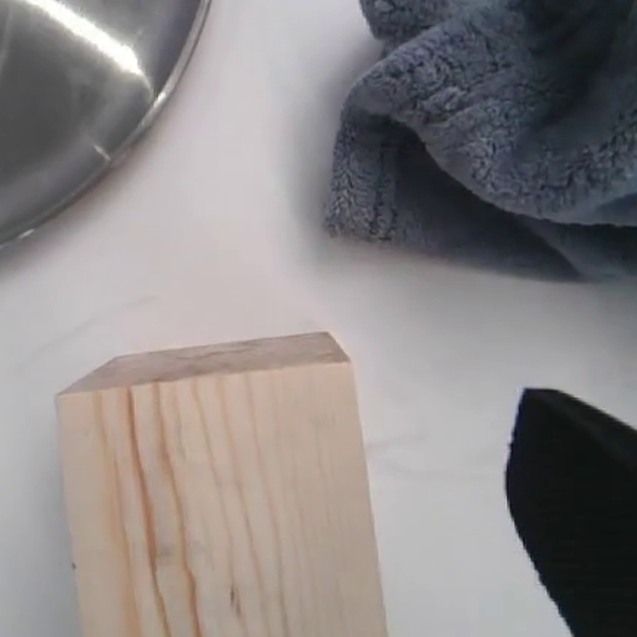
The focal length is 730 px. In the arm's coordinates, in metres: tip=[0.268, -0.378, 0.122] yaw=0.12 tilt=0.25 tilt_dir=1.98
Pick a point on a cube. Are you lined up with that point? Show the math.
Cube: at (226, 535)
Spot straight below the gripper: (242, 371)
Offset right in the image: about -0.003 m
Offset up in the image: about -0.040 m
Image right, in the arm's axes = (cos(yaw), sin(yaw)) = (cos(0.12), sin(0.12)) = (0.993, 0.120)
Image up, in the arm's axes = (-sin(yaw), cos(yaw)) = (-0.120, 0.993)
Move = offset right * image right + offset up * image up = -0.003 * (0.993, 0.120) + (-0.040) * (-0.120, 0.993) = (0.002, -0.040) m
Target = tip + move = (0.268, -0.378) + (0.002, -0.040) = (0.270, -0.418) m
Length of the move = sqrt(0.002^2 + (-0.040)^2) = 0.040 m
Lined up (within 0.02 m)? 0.040 >= 0.02, so no
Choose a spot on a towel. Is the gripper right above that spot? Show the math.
Towel: at (529, 105)
Spot straight below the gripper: (242, 371)
Offset right in the image: about 0.074 m
Offset up in the image: about 0.069 m
Image right, in the arm's axes = (cos(yaw), sin(yaw)) = (cos(0.12), sin(0.12)) = (0.993, 0.120)
Image up, in the arm's axes = (-sin(yaw), cos(yaw)) = (-0.120, 0.993)
Move = offset right * image right + offset up * image up = 0.074 * (0.993, 0.120) + 0.069 * (-0.120, 0.993) = (0.065, 0.077) m
Target = tip + move = (0.268, -0.378) + (0.065, 0.077) = (0.333, -0.301) m
Length of the move = sqrt(0.065^2 + 0.077^2) = 0.101 m
Lined up (within 0.02 m)? 0.101 >= 0.02, so no
